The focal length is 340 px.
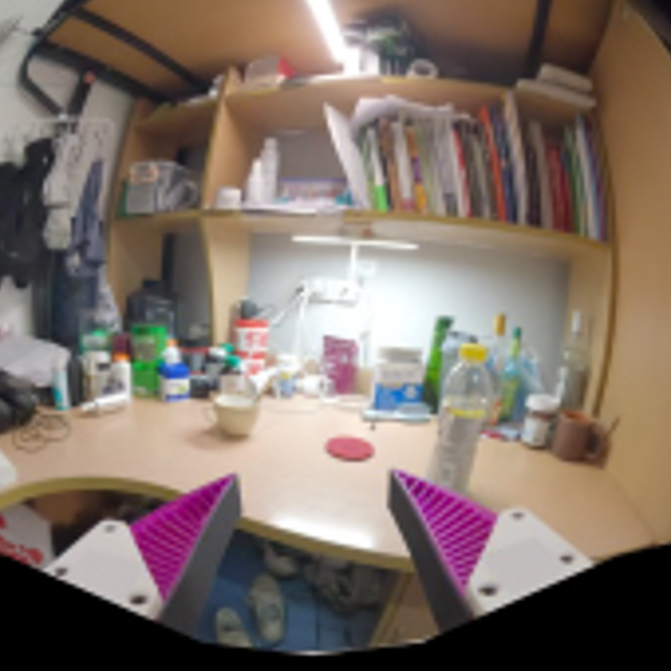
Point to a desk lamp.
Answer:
(353, 258)

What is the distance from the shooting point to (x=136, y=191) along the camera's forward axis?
825 mm

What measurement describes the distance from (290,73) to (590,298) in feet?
3.447

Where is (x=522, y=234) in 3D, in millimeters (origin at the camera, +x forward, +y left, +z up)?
(651, -413, 220)

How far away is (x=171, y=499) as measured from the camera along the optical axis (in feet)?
1.340

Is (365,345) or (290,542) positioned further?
(365,345)

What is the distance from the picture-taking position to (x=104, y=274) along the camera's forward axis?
0.871 metres

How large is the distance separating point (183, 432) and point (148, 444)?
8.7 centimetres

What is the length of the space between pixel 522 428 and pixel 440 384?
0.821ft

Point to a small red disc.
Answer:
(341, 447)

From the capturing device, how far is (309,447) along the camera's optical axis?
2.022ft

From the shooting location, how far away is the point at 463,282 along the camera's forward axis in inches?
40.96

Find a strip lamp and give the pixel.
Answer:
[329,21]

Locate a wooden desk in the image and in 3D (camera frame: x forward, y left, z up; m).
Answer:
[286,475], at (0.501, 0.075, -0.217)

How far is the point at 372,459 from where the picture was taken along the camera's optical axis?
590 millimetres

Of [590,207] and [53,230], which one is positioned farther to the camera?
[53,230]

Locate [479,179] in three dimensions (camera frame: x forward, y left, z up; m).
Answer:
(0.680, -0.333, 0.355)

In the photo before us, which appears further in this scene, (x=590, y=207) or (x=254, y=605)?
(x=254, y=605)

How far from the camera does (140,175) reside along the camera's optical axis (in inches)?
31.72

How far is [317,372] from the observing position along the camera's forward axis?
101.6 centimetres

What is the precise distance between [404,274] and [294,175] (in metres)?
0.514
